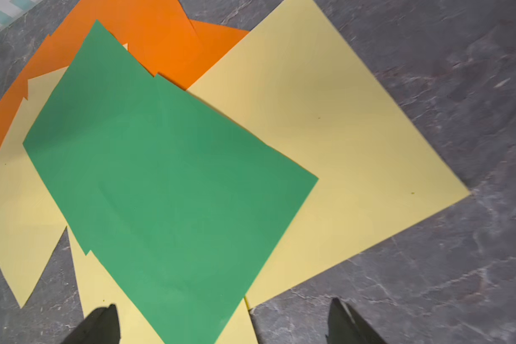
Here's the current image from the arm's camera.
the green sheet @ (178, 197) measured width: 0.19 meters
the green sheet @ (178, 197) observed depth: 0.27 meters
the yellow sheet @ (292, 85) depth from viewpoint: 0.23 meters
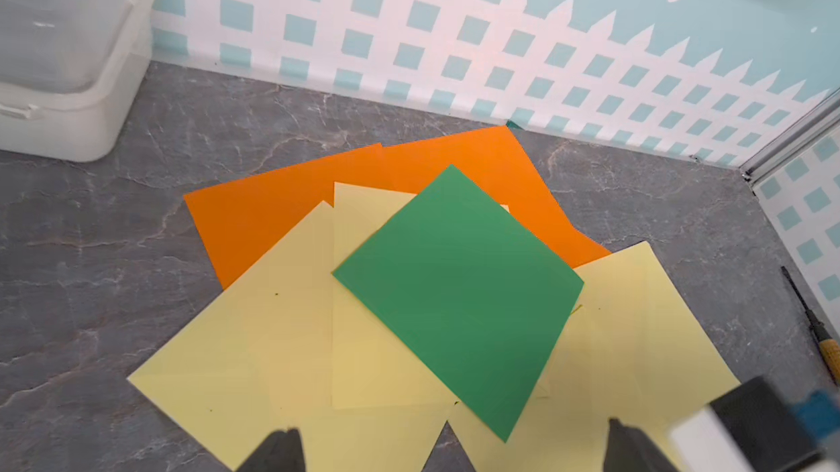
the green paper @ (456, 277) measured width: 0.19 meters
the yellow sheet @ (237, 378) observed depth: 0.32 meters
the green paper @ (456, 277) depth from viewpoint: 0.43 meters
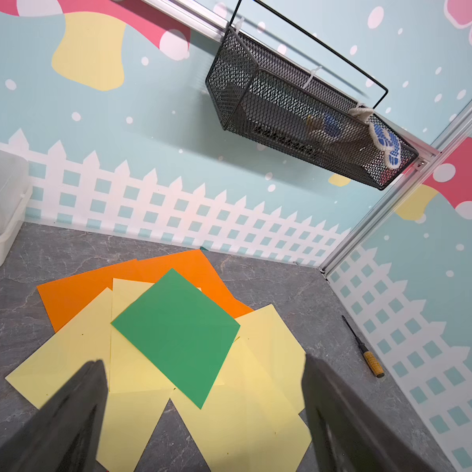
the green paper @ (174, 323) observed depth: 0.50 meters
the screwdriver @ (370, 359) depth from viewpoint: 0.64 meters
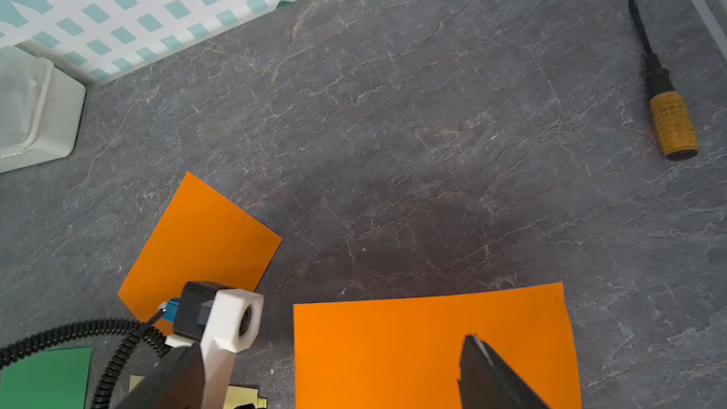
the yellow ribbed handle @ (671, 113) observed depth: 0.29 meters
the orange sheet @ (378, 351) depth from viewpoint: 0.20 meters
